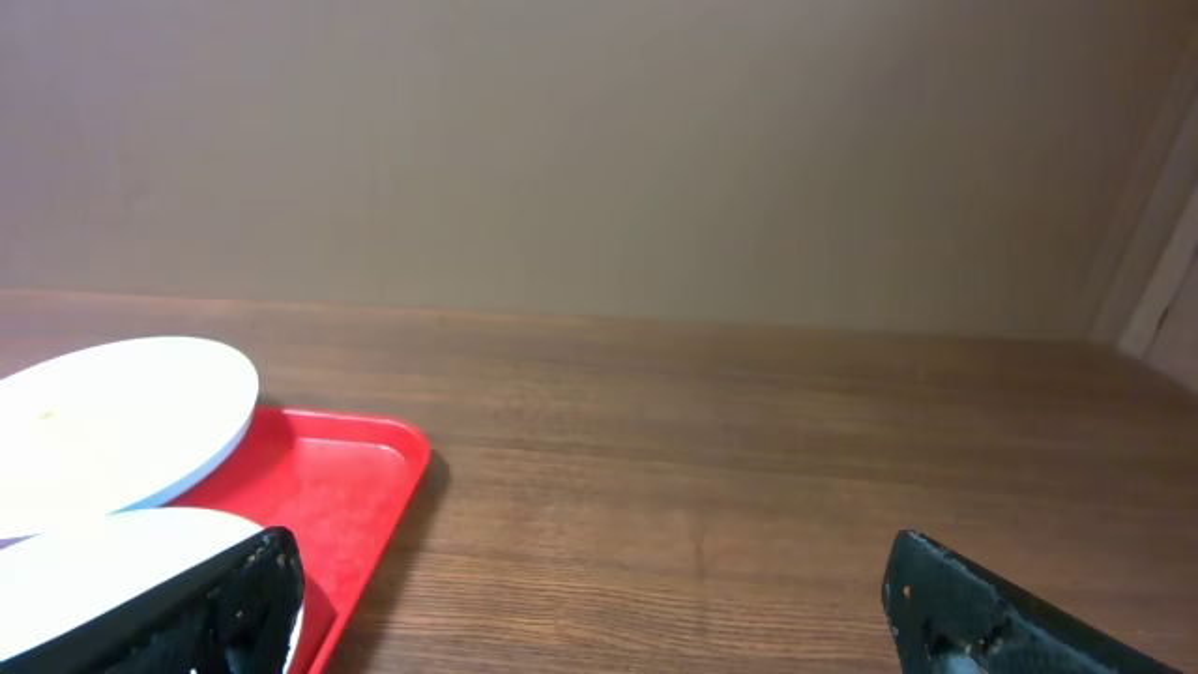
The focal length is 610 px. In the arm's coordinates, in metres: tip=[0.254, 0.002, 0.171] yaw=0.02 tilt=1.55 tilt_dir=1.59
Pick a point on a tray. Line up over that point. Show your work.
Tray: at (322, 470)
Going straight down, the gripper lands: below the picture
Error right in the picture ~ -0.166 m
Error up in the picture ~ 0.241 m
Picture right, in the arm's axes = (cos(yaw), sin(yaw)) = (cos(0.02), sin(0.02)) = (1.000, 0.020)
Picture up, in the arm's axes = (-sin(yaw), cos(yaw)) = (-0.020, 1.000)
Move = error right * picture right + error up * picture up = -0.166 * (1.000, 0.020) + 0.241 * (-0.020, 1.000) = (-0.171, 0.238) m
New position = tip + move = (0.254, 0.002) + (-0.171, 0.238) = (0.083, 0.240) m
Length of the move = sqrt((-0.171)**2 + 0.238**2) = 0.293 m
Lined up to begin with (within 0.02 m)? 0.293 >= 0.02, so no
